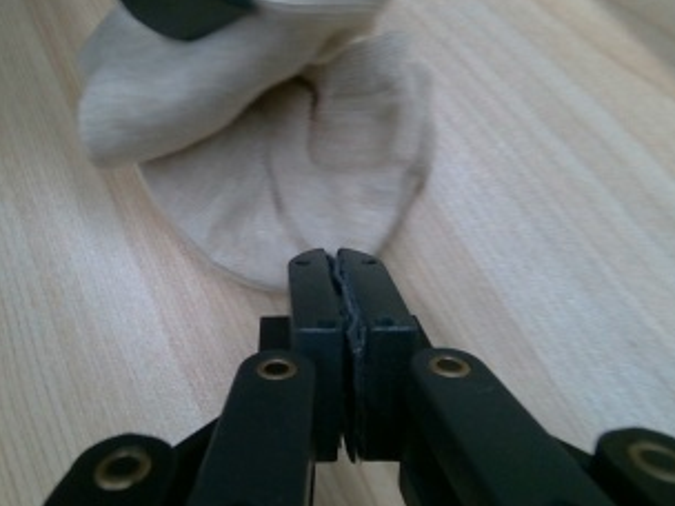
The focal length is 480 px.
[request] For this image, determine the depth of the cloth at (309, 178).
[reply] Approx. 121 mm
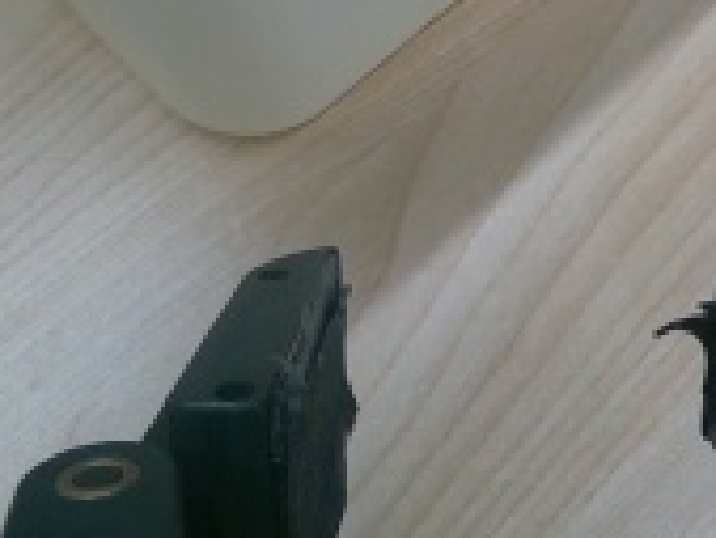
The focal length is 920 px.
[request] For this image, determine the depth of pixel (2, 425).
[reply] Approx. 196 mm
